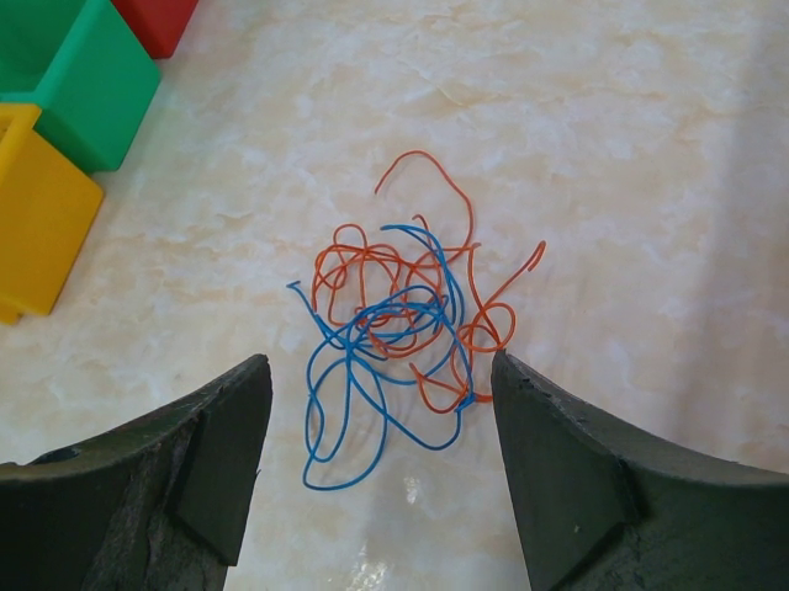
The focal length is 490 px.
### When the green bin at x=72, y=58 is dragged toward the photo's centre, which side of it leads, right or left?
Right

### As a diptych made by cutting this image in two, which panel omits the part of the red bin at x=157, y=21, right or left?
Right

